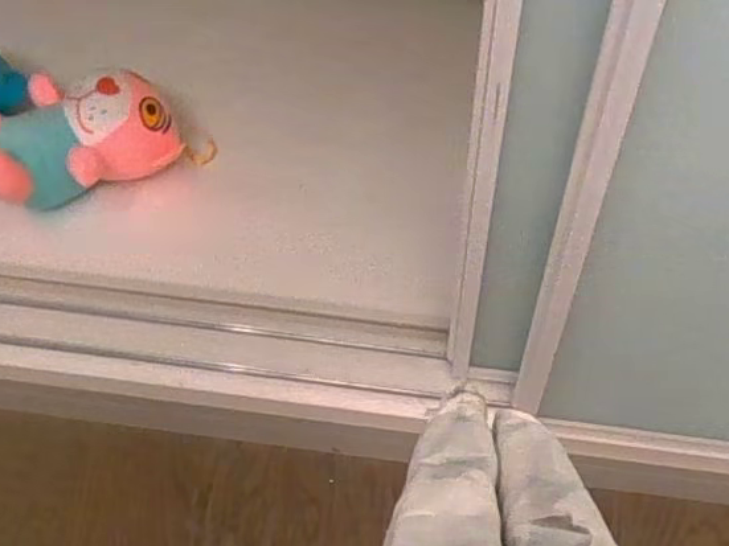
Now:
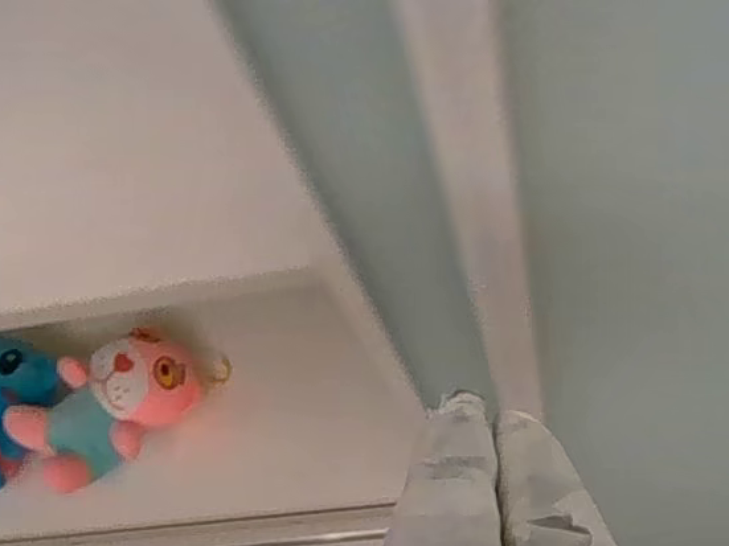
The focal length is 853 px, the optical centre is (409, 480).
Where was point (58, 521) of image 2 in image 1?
out of view
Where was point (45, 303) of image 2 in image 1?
out of view
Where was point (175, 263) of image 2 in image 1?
out of view
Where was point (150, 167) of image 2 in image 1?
out of view
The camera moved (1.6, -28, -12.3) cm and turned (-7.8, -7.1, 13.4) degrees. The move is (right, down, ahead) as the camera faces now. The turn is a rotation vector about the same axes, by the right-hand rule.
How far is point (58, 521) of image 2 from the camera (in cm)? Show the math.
Match in image 1: out of view, so can't triangulate
Depth by eye: about 92.9 cm
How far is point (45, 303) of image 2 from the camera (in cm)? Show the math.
Match in image 1: out of view, so can't triangulate
Depth by eye: about 43.5 cm
